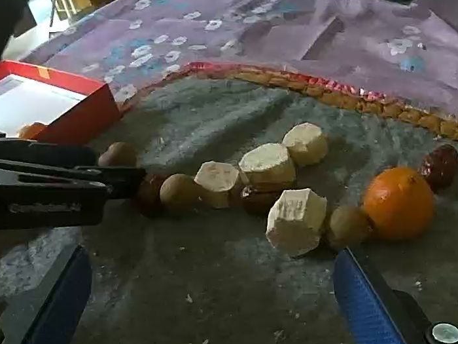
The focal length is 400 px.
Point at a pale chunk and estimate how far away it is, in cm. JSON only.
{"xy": [294, 218], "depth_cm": 17.4}
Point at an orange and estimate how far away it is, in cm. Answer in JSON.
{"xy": [396, 200], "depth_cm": 16.3}
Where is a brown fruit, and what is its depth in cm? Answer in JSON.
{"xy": [440, 168], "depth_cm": 18.5}
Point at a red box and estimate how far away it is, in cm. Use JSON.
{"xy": [33, 103], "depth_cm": 39.0}
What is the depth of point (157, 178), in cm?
23.2
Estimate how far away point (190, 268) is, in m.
0.195
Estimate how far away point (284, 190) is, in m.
0.187
